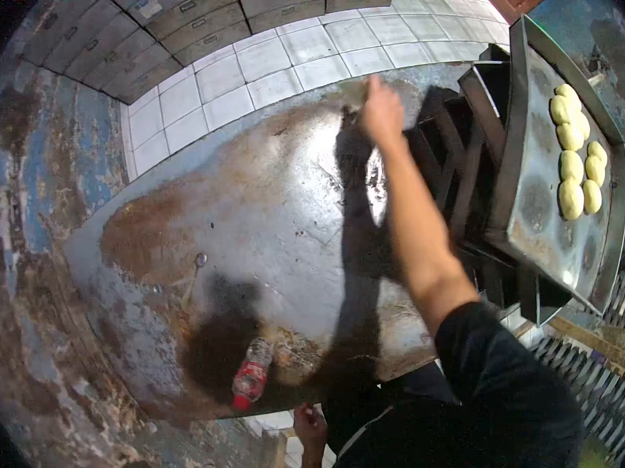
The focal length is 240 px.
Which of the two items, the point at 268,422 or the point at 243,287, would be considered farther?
the point at 268,422

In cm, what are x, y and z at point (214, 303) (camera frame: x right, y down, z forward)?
(-24.9, 17.4, 56.1)

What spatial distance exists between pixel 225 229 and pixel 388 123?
1.353 ft

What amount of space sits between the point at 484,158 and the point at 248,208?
1.576ft

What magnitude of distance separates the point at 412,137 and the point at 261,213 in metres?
0.411

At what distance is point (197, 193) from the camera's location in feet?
1.742

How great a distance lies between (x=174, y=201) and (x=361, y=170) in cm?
45.8

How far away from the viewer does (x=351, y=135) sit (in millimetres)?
530

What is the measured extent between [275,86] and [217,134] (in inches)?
35.82

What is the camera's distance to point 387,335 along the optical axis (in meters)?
0.563

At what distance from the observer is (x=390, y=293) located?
0.556 meters

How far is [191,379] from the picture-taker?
23.21 inches

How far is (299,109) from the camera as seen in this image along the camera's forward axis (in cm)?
52.8

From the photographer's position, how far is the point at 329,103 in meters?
0.523

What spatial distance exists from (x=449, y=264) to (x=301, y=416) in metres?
0.481

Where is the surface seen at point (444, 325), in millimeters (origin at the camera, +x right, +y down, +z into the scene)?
(148, 104, 232)

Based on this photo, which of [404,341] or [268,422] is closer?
[404,341]

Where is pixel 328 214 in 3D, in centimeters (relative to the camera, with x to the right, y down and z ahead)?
(3.5, -4.4, 53.9)

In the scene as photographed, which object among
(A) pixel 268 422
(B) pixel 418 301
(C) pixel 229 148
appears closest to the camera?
(B) pixel 418 301

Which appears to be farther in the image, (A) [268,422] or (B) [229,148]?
(A) [268,422]

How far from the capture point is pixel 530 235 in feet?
0.816

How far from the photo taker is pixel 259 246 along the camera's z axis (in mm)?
547

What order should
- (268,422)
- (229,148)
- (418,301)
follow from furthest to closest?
1. (268,422)
2. (229,148)
3. (418,301)
